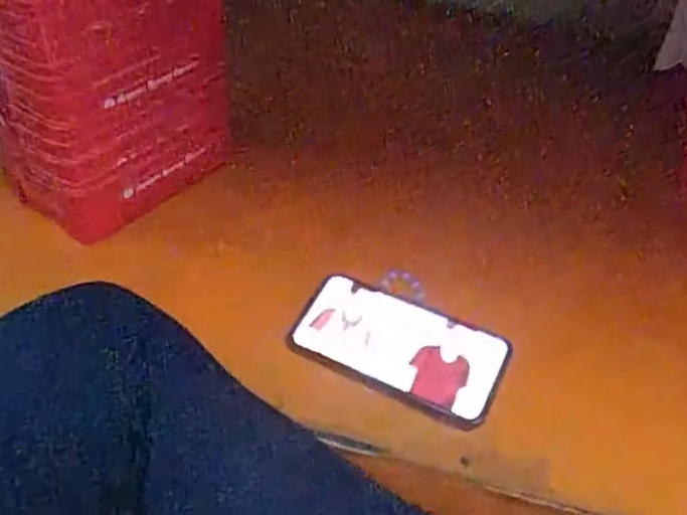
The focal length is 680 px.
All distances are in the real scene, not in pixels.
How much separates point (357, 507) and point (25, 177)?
413 millimetres

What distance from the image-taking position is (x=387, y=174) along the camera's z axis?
1.944 ft

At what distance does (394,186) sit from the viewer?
0.603m

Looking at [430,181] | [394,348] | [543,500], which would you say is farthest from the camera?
[430,181]

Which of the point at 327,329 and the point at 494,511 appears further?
the point at 327,329

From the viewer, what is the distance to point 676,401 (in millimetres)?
651

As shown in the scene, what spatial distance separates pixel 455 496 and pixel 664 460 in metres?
0.282

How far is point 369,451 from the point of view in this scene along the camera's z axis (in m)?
0.489

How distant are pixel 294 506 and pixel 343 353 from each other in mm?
118

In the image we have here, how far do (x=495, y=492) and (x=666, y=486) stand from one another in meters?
0.272

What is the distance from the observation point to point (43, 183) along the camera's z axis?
61.7 centimetres

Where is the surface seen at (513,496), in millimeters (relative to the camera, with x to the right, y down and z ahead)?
(118, 166, 475)

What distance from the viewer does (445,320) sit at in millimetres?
539

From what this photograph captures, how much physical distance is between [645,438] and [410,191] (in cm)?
33.5

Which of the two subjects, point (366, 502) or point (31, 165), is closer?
point (366, 502)

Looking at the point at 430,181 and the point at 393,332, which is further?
the point at 430,181

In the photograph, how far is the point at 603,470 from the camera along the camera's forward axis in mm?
686

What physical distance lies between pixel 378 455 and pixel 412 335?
9.6cm

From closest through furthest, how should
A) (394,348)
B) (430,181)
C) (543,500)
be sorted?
(543,500), (394,348), (430,181)

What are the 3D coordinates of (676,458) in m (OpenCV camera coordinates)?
(0.317, 0.191, 0.649)

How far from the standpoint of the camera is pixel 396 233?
2.097ft

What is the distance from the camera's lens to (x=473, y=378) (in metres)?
0.509

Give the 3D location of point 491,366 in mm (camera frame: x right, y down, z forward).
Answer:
(111, 82, 512)
